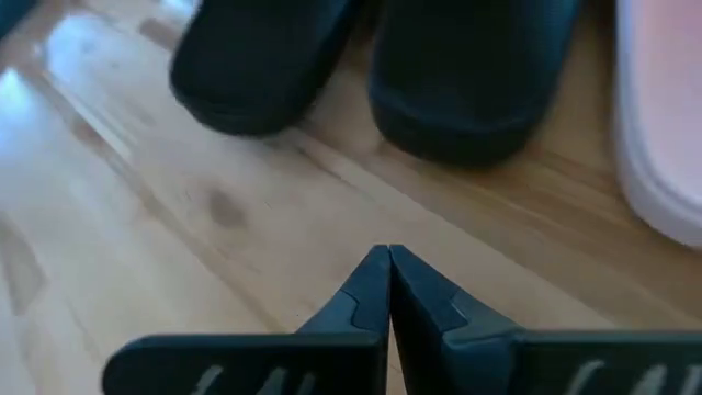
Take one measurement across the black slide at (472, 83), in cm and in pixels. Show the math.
True size ≈ 8.1 cm
Endpoints: (370, 83), (556, 83)
Size in the image = 556 - 370 = 186 px
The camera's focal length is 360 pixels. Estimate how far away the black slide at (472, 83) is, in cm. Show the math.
Distance from the camera = focal length × true size / size in the image = 360 × 8.1 / 186 = 15.7 cm
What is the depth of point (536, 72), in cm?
14.8
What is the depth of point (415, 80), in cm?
16.5
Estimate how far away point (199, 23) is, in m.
0.22
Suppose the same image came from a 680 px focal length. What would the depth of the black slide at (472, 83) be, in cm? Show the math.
Distance from the camera = focal length × true size / size in the image = 680 × 8.1 / 186 = 29.6 cm
